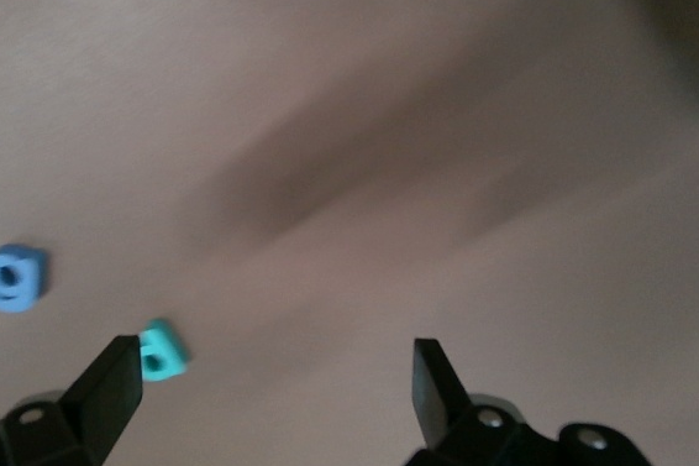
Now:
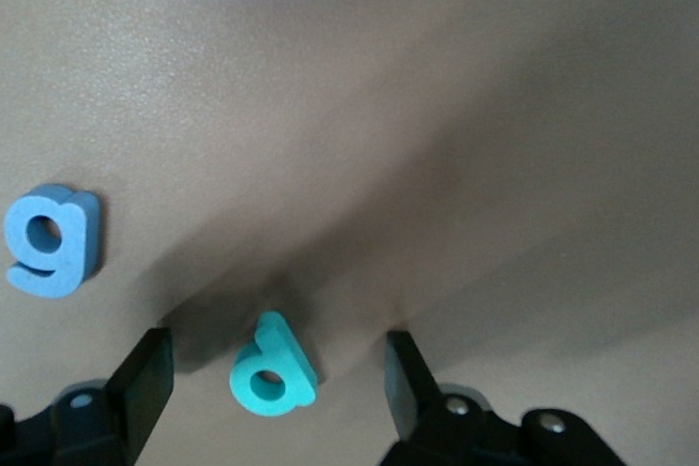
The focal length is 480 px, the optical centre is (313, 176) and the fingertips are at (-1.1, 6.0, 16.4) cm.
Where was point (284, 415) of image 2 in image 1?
[164, 380]
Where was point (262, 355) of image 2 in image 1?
[150, 345]
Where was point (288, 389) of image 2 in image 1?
[168, 365]
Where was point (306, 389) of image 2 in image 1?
[181, 364]
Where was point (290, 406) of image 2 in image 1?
[169, 374]
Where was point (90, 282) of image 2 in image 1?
[41, 301]
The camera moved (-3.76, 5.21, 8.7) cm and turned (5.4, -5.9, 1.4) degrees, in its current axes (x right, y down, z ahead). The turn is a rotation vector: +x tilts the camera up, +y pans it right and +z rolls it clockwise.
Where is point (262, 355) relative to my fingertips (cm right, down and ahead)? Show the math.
In image 1: (150, 345)
Lens distortion: small
Corrected for the turn = (150, 345) rotated by (-5.4, 5.9, -1.4) degrees = (203, 395)
Shift in x = 203 − 262 = -59 px
Pixels from centre = 203 − 313 = -110 px
Depth = (focal length × move right − pixels from centre × move ahead) ÷ shift = (480 × (-3.76) − (-110) × 8.7) ÷ (-59) = (-1804.8 − (-957)) ÷ (-59) = -847.8 ÷ (-59) = 14.4 cm
Right of the camera = (x − centre x) × depth ÷ focal length = (262 − 313) × 14.4 ÷ 480 = -1.5 cm
Down from the camera = (y − centre y) × depth ÷ focal length = (355 − 176) × 14.4 ÷ 480 = 5.4 cm
From the fingertips = (right, down, depth) − fingertips = (-1.5, 5.4, 14.4) − (-1.1, 6.0, 16.4) = (-0.4, -0.6, -2.0) cm
Is that point where the fingertips would close? yes
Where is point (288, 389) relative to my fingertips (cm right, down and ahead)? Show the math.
In image 1: (168, 365)
Lens distortion: small
Corrected for the turn = (168, 365) rotated by (-5.4, 5.9, -1.4) degrees = (221, 417)
Shift in x = 221 − 288 = -67 px
Pixels from centre = 221 − 313 = -92 px
Depth = (focal length × move right − pixels from centre × move ahead) ÷ shift = (480 × (-3.76) − (-92) × 8.7) ÷ (-67) = (-1804.8 − (-800.4)) ÷ (-67) = -1004.4 ÷ (-67) = 15.0 cm
Right of the camera = (x − centre x) × depth ÷ focal length = (288 − 313) × 15.0 ÷ 480 = -0.8 cm
Down from the camera = (y − centre y) × depth ÷ focal length = (389 − 176) × 15.0 ÷ 480 = 6.7 cm
From the fingertips = (right, down, depth) − fingertips = (-0.8, 6.7, 15.0) − (-1.1, 6.0, 16.4) = (0.3, 0.7, -1.4) cm
Is that point where the fingertips would close? yes
